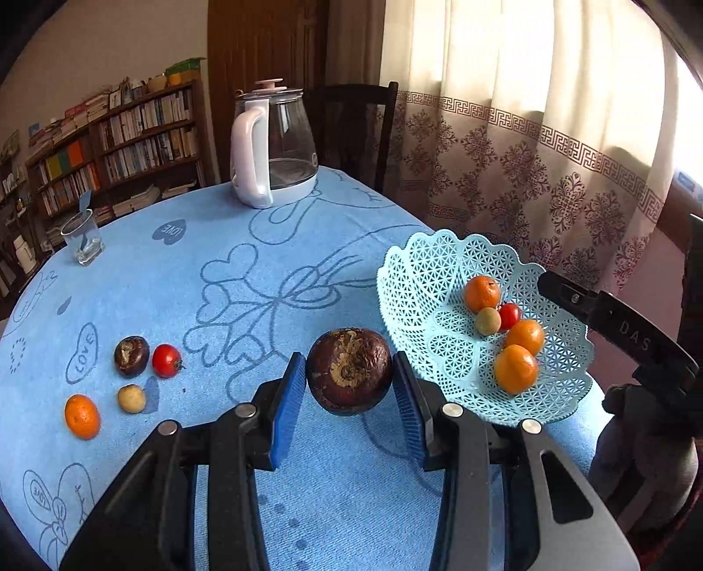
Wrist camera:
Looking through the camera, the surface at column 476, row 125 is about 0.687m away.
Looking through the camera, the surface at column 423, row 196 is about 1.062m away.
From where the picture was taken, the surface at column 446, row 196 is about 0.883m away.
The scene depth at the surface at column 289, row 119 is 0.352m.
The surface at column 410, row 218 appears at a camera distance of 0.393m.
Relative to the camera, the surface at column 457, row 355 sits at a depth of 0.219m.
